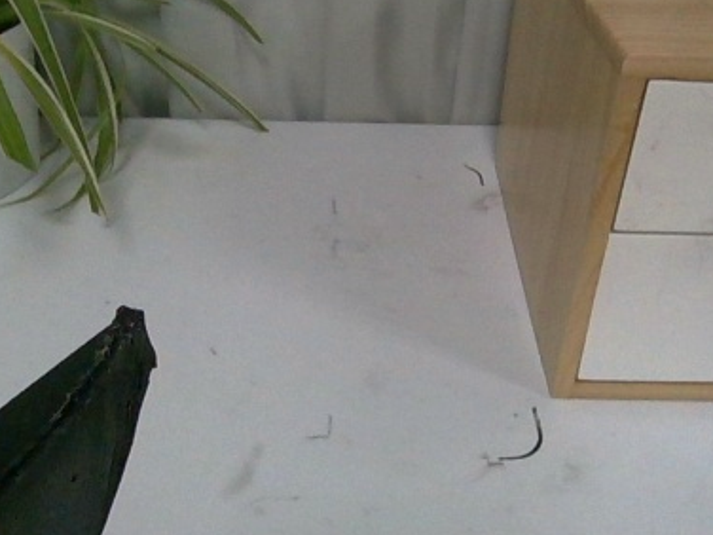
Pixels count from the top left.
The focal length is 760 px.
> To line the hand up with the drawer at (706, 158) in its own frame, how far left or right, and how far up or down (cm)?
In gripper coordinates, pointing the fingers straight at the drawer at (706, 158) calls for a shift of 14.2 cm to the right and 9.8 cm down.
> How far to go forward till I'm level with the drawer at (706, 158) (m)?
To be level with the drawer at (706, 158), the gripper must still advance 0.220 m.
